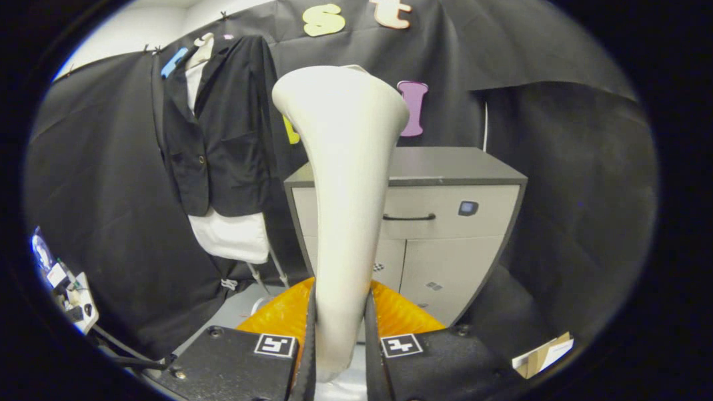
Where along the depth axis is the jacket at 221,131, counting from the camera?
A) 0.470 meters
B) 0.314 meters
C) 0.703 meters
A
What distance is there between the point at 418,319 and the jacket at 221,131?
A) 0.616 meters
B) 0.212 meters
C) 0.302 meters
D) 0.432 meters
A
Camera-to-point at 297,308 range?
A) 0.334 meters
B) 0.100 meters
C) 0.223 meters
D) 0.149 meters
B
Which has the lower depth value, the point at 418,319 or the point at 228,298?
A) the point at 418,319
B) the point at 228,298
A
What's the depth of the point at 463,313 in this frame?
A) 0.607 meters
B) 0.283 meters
A
